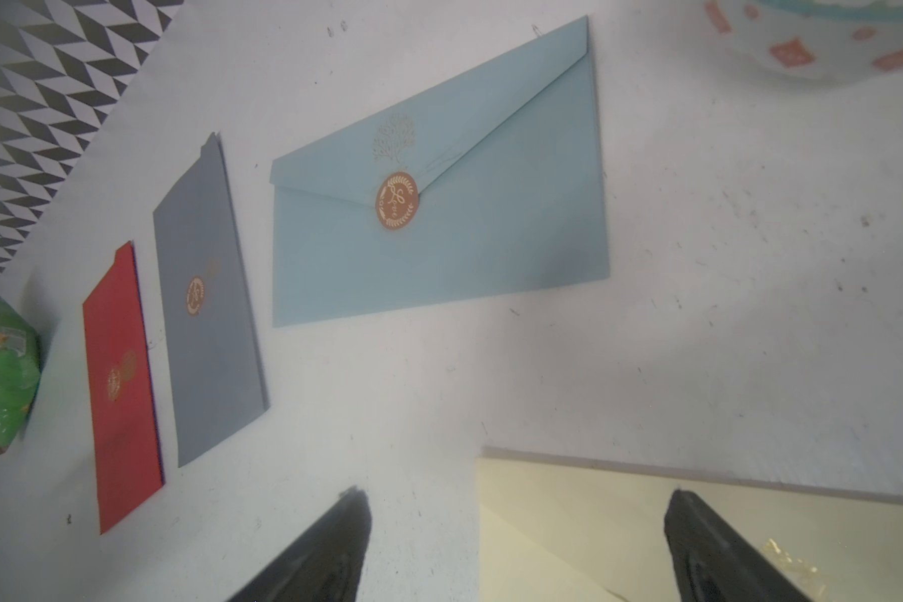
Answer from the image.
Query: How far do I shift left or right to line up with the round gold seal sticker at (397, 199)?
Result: Left 2.2 inches
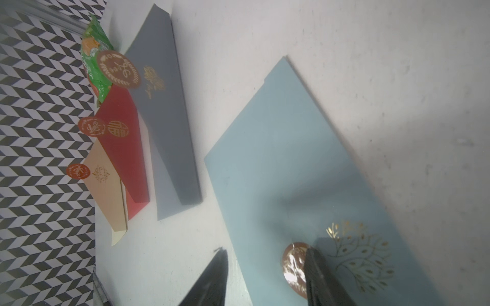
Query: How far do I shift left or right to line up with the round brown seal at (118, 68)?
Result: Left 4.6 inches
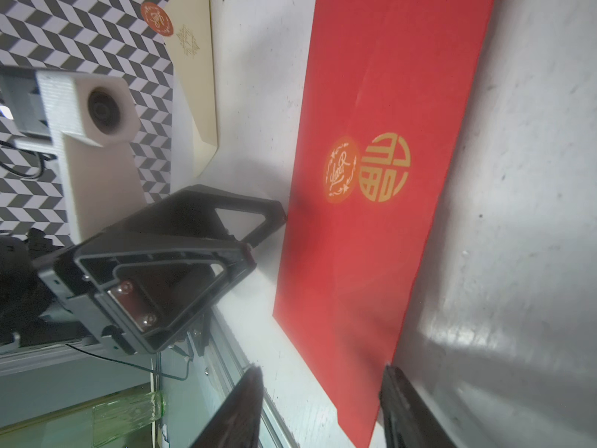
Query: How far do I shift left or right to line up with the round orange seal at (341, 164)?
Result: Right 0.6 inches
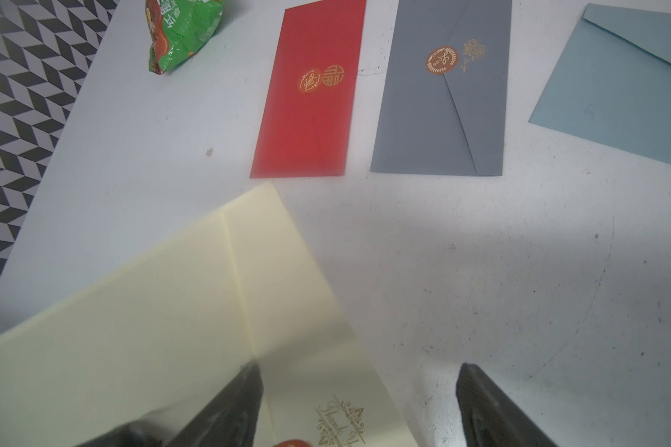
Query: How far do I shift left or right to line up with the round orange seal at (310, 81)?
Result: Left 1.7 inches
